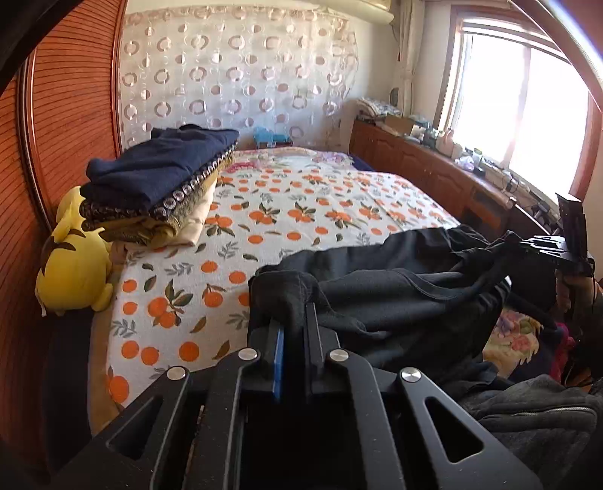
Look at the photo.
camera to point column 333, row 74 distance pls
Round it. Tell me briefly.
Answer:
173 cm or so.
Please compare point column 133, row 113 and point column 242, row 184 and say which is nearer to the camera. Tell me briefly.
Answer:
Closer: point column 242, row 184
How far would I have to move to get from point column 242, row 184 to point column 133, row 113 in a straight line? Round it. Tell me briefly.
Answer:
Straight line: 196 cm.
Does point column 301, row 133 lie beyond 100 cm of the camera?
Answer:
yes
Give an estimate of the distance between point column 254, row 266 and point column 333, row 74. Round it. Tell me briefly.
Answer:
Just about 230 cm.
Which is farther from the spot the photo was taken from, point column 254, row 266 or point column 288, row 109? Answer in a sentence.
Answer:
The more distant is point column 288, row 109.
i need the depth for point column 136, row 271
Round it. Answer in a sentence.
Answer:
Point column 136, row 271 sits about 24 cm away.
